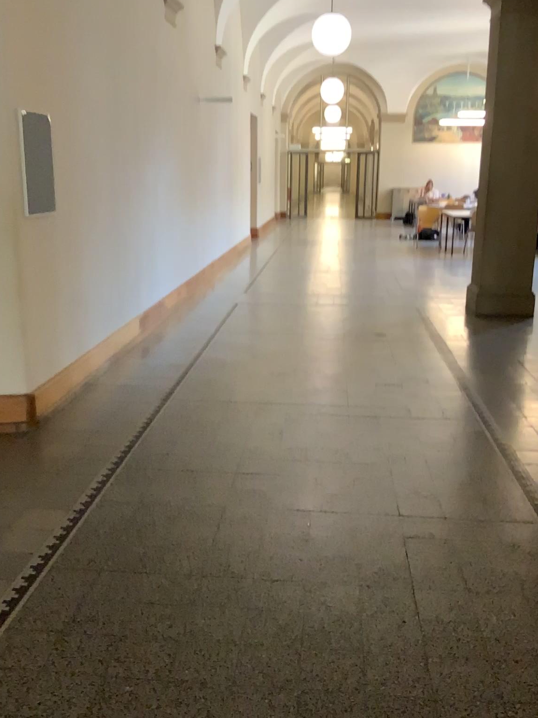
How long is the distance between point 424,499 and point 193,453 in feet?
4.26

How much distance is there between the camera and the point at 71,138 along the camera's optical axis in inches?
193

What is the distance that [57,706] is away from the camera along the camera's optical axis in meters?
2.19

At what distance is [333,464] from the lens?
159 inches

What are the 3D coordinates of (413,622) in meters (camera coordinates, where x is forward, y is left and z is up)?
(2.63, -0.51, -0.92)

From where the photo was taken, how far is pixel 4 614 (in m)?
2.61

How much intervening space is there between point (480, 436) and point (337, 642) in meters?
2.27

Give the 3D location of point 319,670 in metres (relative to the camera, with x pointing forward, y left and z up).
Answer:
(2.36, -0.16, -0.98)

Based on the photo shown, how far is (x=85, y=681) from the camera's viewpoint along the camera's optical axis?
2.30 metres

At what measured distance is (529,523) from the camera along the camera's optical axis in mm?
3369

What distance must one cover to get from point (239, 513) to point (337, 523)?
454 millimetres

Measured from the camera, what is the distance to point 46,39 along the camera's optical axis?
4.57 meters

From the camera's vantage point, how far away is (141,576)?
9.52 feet

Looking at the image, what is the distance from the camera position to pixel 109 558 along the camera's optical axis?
3027 millimetres

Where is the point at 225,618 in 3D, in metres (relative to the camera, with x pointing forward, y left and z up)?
(2.64, 0.15, -0.91)
